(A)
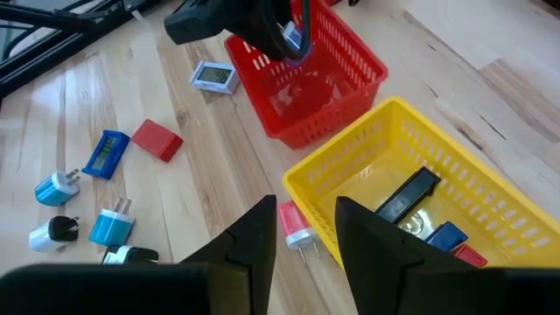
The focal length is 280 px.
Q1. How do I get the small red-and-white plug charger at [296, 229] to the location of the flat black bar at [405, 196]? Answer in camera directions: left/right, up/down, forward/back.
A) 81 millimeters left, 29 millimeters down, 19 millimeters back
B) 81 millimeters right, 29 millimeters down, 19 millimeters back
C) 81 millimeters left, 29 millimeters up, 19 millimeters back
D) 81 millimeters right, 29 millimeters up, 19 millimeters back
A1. D) 81 millimeters right, 29 millimeters up, 19 millimeters back

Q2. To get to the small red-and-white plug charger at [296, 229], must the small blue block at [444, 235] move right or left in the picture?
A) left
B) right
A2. A) left

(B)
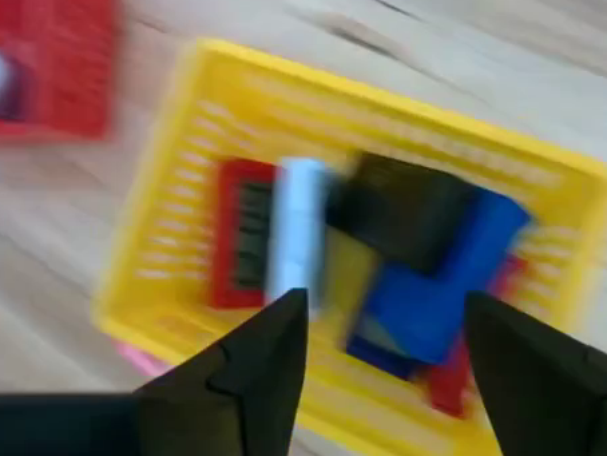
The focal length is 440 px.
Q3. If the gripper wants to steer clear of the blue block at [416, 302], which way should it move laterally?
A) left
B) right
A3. A) left

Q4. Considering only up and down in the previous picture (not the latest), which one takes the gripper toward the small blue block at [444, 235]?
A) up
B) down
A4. B) down

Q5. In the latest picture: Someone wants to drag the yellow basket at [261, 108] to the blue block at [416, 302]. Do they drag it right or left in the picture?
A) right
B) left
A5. A) right

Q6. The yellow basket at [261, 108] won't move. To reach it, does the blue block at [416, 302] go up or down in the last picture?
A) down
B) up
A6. B) up

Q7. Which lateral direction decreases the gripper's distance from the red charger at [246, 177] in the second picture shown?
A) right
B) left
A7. B) left

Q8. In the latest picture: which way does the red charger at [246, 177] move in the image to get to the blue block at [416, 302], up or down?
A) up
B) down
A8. B) down

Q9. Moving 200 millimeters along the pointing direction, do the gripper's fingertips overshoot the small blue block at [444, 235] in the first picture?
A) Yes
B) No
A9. A) Yes

